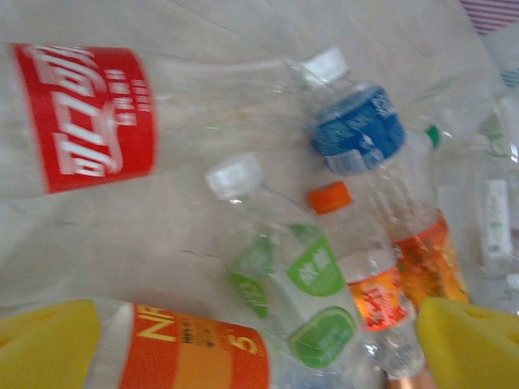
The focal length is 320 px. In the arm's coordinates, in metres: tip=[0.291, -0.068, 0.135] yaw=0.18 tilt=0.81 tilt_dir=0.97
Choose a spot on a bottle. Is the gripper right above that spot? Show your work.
Bottle: pixel (92, 115)
Going straight down, the gripper lands at: (138, 270)
Gap right in the image ≈ -0.036 m
Gap up in the image ≈ 0.069 m
Image right, in the arm's axes = (cos(yaw), sin(yaw)) = (cos(0.18), sin(0.18)) = (0.984, 0.179)
Image up, in the arm's axes = (-sin(yaw), cos(yaw)) = (-0.179, 0.984)
Move = gap right × image right + gap up × image up = -0.036 × (0.984, 0.179) + 0.069 × (-0.179, 0.984) = (-0.048, 0.061) m
Target = tip + move = (0.291, -0.068) + (-0.048, 0.061) = (0.243, -0.007) m
Length of the move = √((-0.048)² + 0.061²) = 0.078 m
Lined up (within 0.02 m)? 0.078 ≥ 0.02, so no
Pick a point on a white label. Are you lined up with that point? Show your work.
White label: pixel (498, 239)
Going straight down, the gripper lands at: (138, 270)
Gap right in the image ≈ 0.382 m
Gap up in the image ≈ 0.006 m
Image right, in the arm's axes = (cos(yaw), sin(yaw)) = (cos(0.18), sin(0.18)) = (0.984, 0.179)
Image up, in the arm's axes = (-sin(yaw), cos(yaw)) = (-0.179, 0.984)
Move = gap right × image right + gap up × image up = 0.382 × (0.984, 0.179) + 0.006 × (-0.179, 0.984) = (0.375, 0.074) m
Target = tip + move = (0.291, -0.068) + (0.375, 0.074) = (0.666, 0.006) m
Length of the move = √(0.375² + 0.074²) = 0.382 m
Lined up (within 0.02 m)? 0.382 ≥ 0.02, so no
